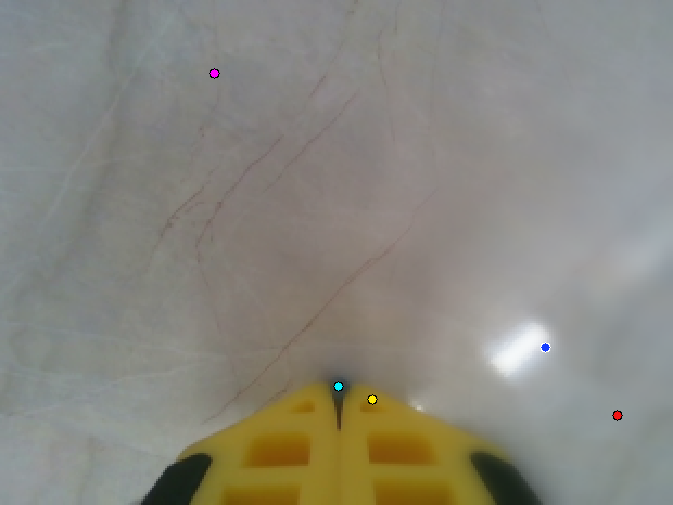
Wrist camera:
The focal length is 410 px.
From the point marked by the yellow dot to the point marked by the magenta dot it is 7.1 cm.
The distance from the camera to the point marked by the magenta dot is 8.0 cm.
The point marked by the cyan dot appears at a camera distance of 9.3 cm.
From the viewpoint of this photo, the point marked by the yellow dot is 8.2 cm away.
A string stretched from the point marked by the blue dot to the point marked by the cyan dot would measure 4.9 cm.
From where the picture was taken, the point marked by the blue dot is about 9.6 cm away.
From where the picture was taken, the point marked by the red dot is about 10.1 cm away.
